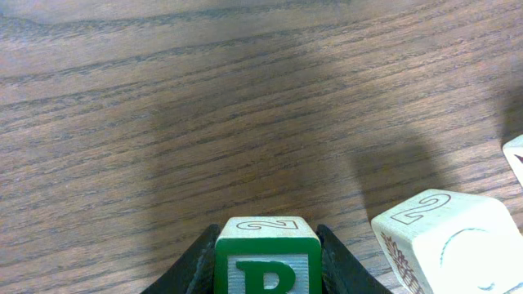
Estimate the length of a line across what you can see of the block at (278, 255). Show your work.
True span ≈ 2.8 cm
Opposite edges: (216, 255), (319, 255)
Span in the image = 319 - 216 = 103 px
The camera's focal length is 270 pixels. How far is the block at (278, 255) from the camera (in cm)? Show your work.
Distance = focal length * true span / span in the image = 270 * 2.8 / 103 = 7.3 cm
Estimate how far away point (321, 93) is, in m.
0.108
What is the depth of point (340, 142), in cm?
10.6
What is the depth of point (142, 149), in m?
0.105
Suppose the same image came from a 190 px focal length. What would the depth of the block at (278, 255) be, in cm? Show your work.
Distance = focal length * true span / span in the image = 190 * 2.8 / 103 = 5.2 cm
